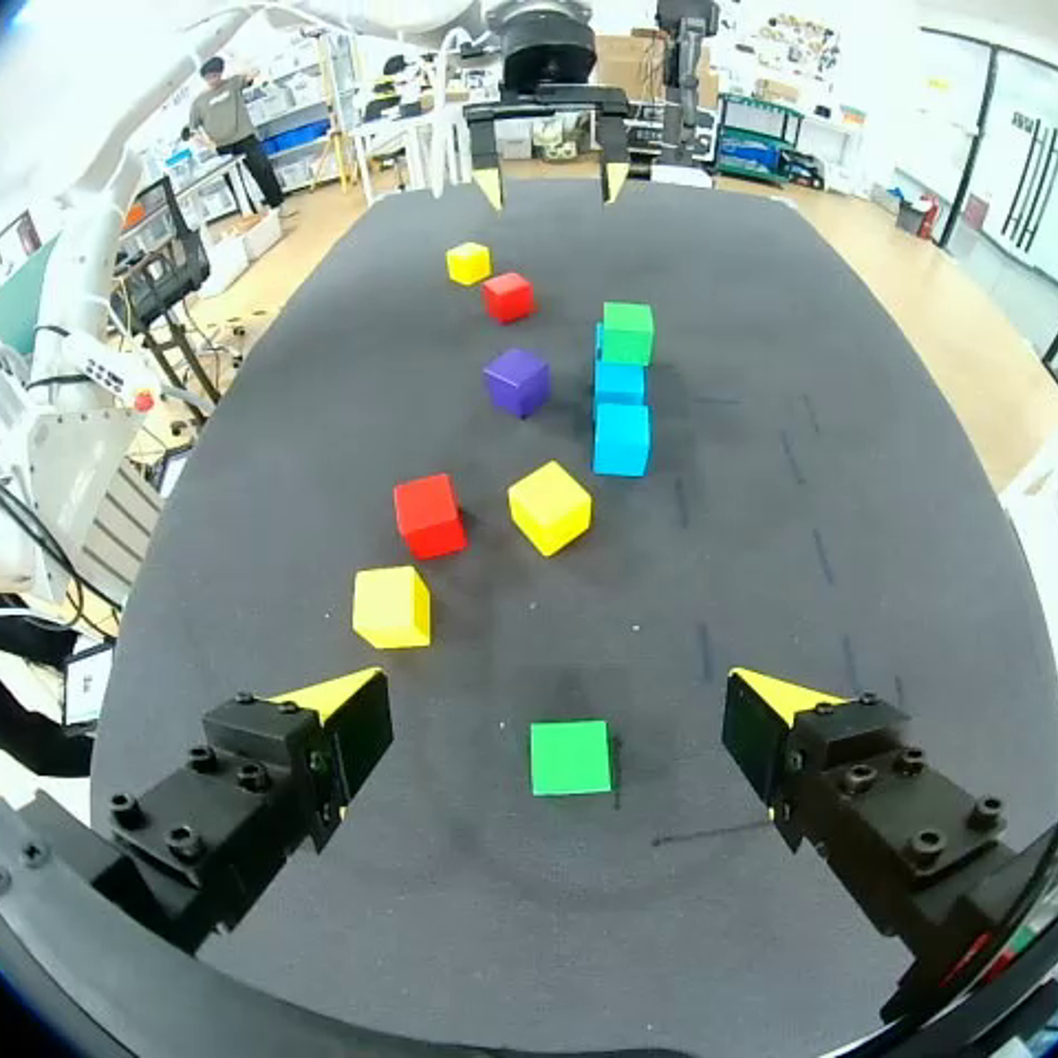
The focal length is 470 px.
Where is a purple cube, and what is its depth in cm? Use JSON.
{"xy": [519, 375], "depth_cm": 28.1}
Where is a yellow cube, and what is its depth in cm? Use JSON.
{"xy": [552, 508], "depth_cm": 22.7}
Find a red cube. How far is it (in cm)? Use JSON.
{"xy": [424, 505], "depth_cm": 22.7}
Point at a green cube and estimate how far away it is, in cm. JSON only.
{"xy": [571, 761], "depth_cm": 16.3}
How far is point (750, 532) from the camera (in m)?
0.255
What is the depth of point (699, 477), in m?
0.276
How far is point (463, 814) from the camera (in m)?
0.173
